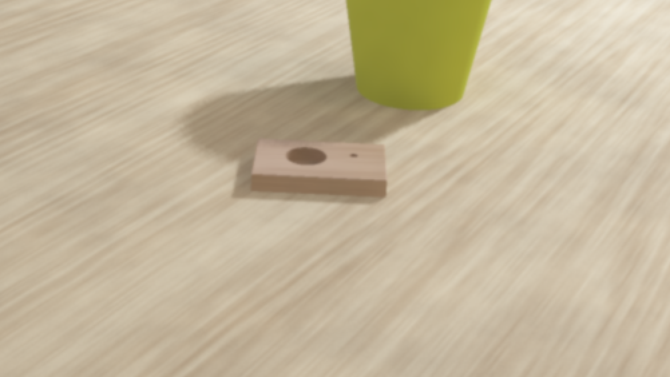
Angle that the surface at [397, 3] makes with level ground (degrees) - 80 deg
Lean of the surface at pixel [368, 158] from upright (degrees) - 90 deg
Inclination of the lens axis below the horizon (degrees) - 27 deg
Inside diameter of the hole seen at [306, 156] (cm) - 2 cm
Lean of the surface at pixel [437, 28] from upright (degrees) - 10 deg
